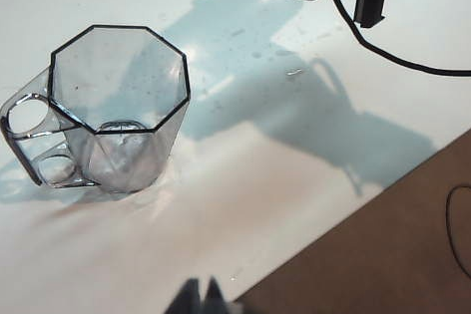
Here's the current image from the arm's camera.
Input: How far is the mug at pixel 113,110 laterally from where the fingertips are? (Unit: millimetres)
Output: 99 left
Input: What depth does the camera see the mug at pixel 113,110 at? (Unit: millimetres)
Output: 360
